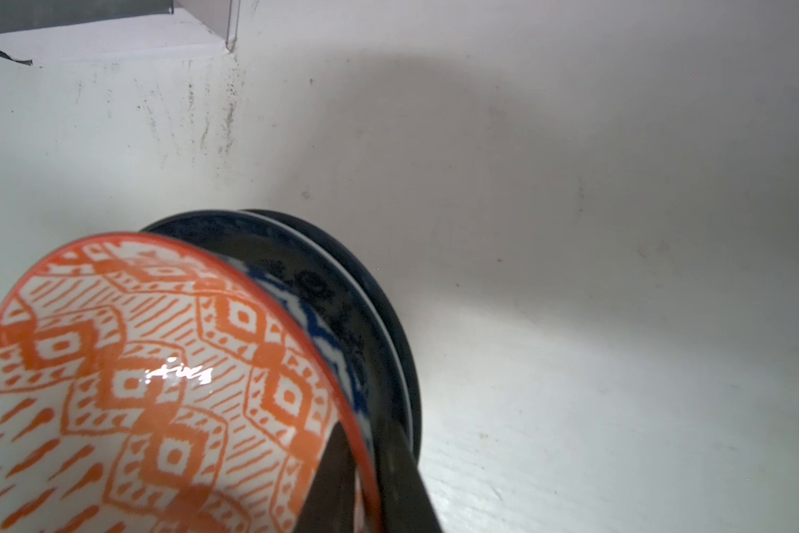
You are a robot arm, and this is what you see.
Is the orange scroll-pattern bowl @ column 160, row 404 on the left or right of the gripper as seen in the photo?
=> left
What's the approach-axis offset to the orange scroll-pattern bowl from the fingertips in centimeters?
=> 3.1 centimetres
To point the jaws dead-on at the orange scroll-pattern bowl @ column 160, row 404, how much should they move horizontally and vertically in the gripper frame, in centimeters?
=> left: 7.6 centimetres, down: 2.4 centimetres
